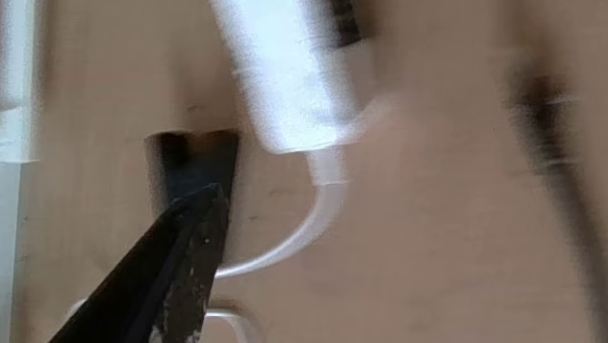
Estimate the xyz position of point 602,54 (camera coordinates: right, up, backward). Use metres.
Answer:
(0.100, 0.039, -0.202)

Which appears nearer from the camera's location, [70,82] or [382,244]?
[382,244]

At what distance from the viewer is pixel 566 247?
0.207 meters

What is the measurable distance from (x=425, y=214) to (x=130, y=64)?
0.149 metres

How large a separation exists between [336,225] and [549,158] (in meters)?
0.087

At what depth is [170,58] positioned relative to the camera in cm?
28.5

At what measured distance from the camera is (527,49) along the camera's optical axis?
21.3 cm

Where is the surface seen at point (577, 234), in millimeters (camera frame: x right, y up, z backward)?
(95, -21, -205)

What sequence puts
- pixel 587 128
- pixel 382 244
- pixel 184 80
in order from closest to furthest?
1. pixel 587 128
2. pixel 382 244
3. pixel 184 80

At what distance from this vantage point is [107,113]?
303 millimetres

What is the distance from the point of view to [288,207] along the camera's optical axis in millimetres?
260

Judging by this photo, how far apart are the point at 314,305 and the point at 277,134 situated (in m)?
0.084

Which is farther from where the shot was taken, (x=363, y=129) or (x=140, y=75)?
(x=140, y=75)

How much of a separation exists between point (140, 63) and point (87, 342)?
0.735ft

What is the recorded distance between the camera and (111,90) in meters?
0.301

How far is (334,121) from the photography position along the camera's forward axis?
0.200 meters

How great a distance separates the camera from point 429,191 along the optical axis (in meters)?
0.232

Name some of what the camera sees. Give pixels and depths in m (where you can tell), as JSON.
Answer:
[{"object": "ethernet cable", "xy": [601, 288]}, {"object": "adapter", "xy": [292, 46], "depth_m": 0.194}, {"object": "small black block", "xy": [192, 159], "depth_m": 0.266}]
